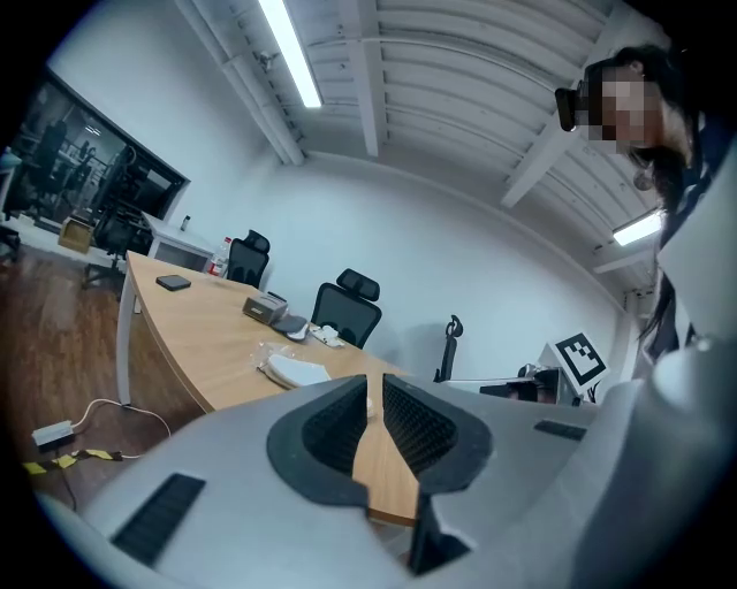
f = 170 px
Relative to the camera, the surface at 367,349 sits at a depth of 1.7 meters.
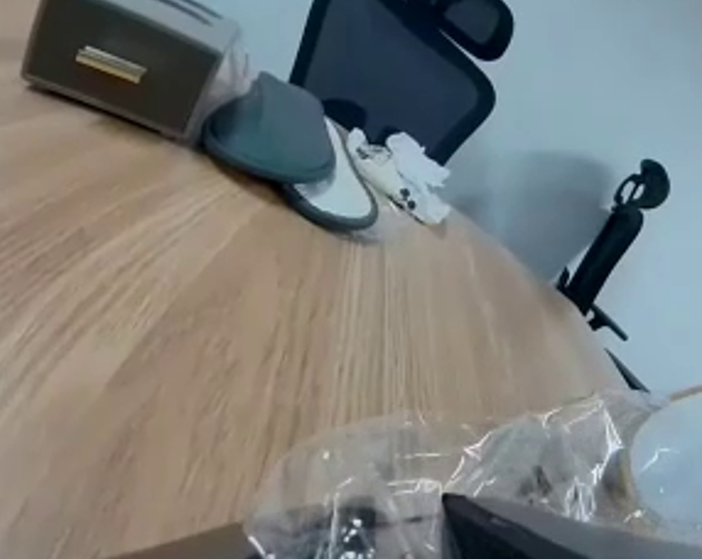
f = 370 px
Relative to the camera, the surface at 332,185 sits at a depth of 0.3 meters.
